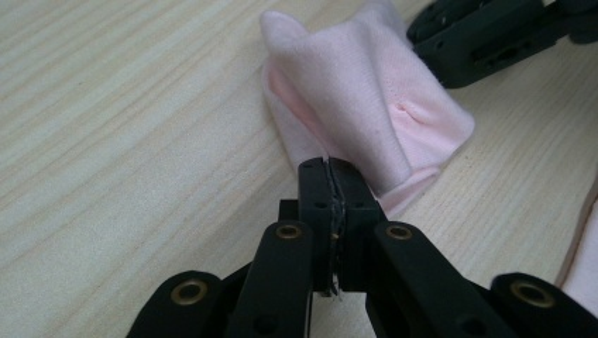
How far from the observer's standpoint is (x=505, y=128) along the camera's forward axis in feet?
0.427

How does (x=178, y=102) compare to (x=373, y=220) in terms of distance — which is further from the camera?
(x=178, y=102)

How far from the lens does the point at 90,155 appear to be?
110 mm

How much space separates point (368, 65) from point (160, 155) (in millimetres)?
80

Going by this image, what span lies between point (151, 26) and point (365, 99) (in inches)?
4.06

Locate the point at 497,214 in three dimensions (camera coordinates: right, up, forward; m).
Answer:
(0.077, -0.018, 0.118)

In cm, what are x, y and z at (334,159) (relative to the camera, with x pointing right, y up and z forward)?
(1.1, 0.3, 9.3)

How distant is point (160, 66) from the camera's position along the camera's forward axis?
123mm

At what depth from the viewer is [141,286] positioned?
100 mm

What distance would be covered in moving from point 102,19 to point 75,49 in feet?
0.057

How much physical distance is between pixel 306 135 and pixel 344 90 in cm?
2.7

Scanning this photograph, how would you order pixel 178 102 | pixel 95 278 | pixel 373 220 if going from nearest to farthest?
1. pixel 373 220
2. pixel 95 278
3. pixel 178 102

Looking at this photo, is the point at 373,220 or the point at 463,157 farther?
the point at 463,157

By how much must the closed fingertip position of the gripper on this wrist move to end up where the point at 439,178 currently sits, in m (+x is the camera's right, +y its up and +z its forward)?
(0.046, 0.004, 0.007)

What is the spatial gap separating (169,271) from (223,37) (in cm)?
9.5

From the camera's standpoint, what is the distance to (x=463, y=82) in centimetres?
12.5

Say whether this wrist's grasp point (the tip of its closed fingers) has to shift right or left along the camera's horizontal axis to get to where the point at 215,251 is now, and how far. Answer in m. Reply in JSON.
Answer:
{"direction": "left", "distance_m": 0.038}

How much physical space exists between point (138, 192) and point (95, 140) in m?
0.026

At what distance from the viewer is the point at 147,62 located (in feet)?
0.403

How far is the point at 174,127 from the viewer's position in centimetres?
11.6

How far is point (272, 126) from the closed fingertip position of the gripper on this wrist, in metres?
0.032

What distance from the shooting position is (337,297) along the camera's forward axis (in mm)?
104

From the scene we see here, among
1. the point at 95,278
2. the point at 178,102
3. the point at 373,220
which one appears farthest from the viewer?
the point at 178,102

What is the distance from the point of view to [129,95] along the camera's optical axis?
11.8 cm

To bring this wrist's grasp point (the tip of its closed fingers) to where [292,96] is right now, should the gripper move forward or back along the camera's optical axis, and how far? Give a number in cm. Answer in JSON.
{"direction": "back", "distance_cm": 1.8}

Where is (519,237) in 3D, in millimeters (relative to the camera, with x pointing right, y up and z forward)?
(85, -26, 117)

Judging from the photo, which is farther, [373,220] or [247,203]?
[247,203]
